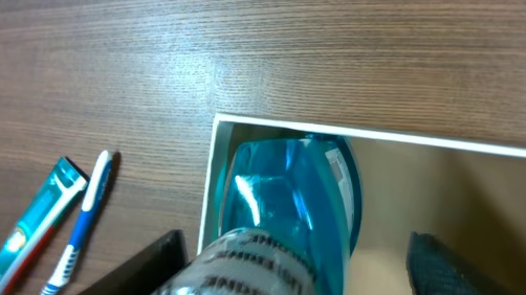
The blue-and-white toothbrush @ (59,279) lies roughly 0.270 m from the fingertips.
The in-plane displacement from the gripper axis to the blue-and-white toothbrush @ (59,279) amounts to 0.193 m left and 0.150 m down.
